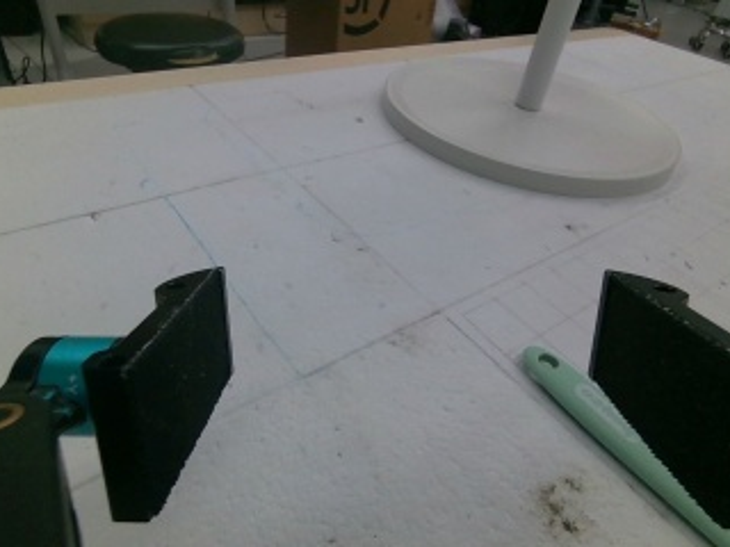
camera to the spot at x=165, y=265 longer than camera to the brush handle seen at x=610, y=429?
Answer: Yes
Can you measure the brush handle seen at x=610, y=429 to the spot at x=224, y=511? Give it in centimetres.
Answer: I get 11.9 cm.
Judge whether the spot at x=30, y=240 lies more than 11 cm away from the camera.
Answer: Yes
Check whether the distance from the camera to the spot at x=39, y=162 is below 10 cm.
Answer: No
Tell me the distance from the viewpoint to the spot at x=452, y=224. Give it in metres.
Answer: 0.250 m or so.
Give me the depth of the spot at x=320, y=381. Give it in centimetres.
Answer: Roughly 16.6 cm from the viewpoint.
